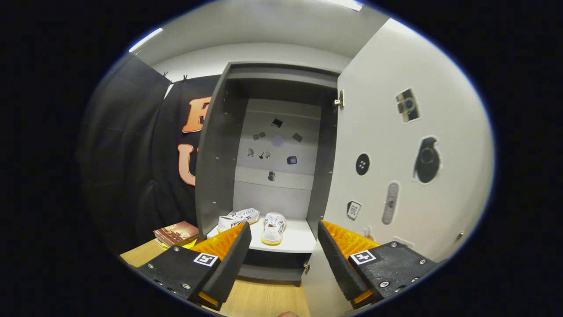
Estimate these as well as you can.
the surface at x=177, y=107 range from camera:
0.78 meters
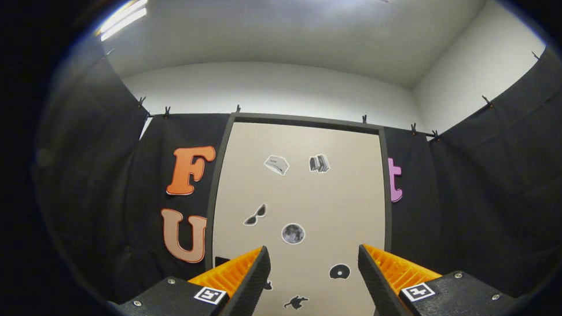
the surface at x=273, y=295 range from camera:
0.28 meters
